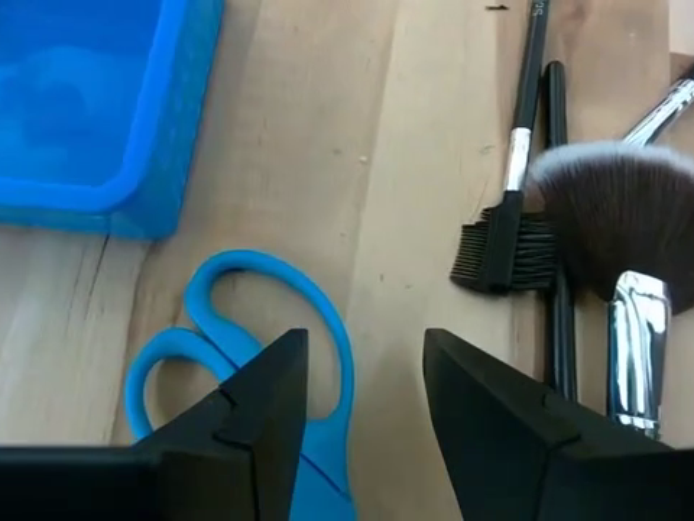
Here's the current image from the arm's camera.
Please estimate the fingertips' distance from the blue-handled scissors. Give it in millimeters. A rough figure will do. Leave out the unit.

37

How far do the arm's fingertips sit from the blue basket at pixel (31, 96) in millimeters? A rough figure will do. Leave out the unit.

123

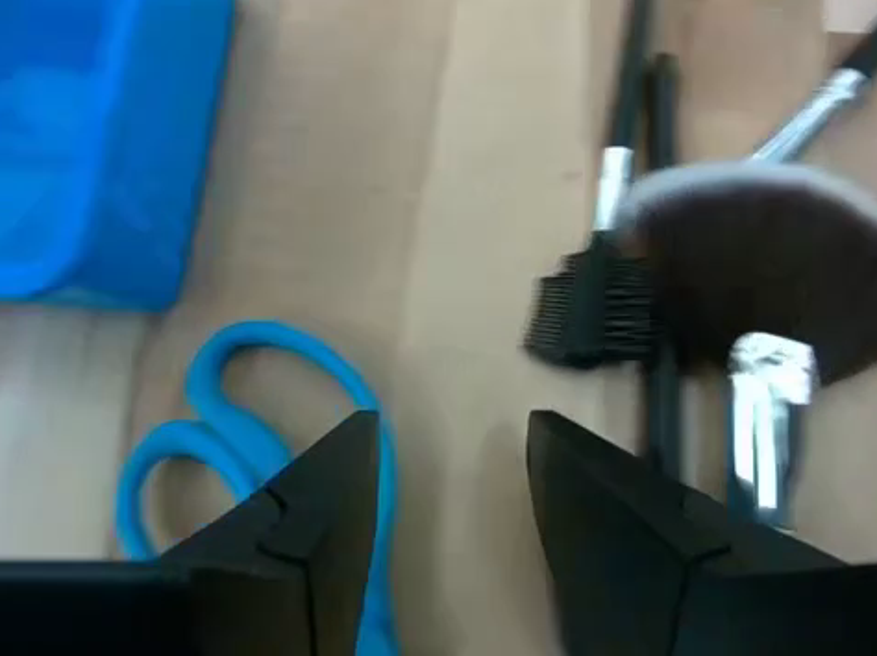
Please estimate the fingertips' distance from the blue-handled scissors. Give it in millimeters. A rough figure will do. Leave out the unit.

47

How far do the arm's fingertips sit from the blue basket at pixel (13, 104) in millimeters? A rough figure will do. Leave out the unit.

136

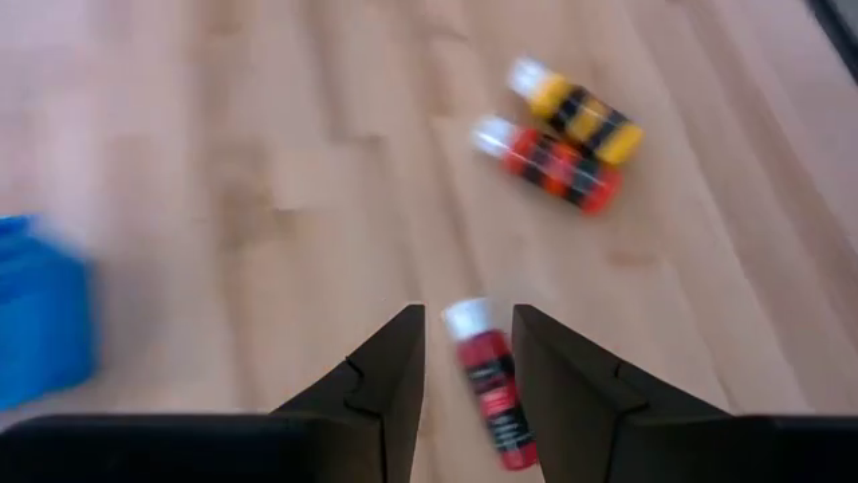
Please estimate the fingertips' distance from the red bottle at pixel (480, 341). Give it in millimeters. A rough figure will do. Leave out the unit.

154

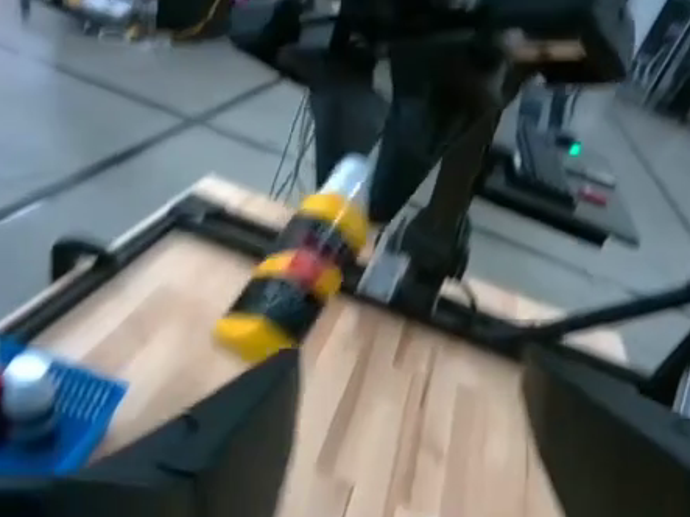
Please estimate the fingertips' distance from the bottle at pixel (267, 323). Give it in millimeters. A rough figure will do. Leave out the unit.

90

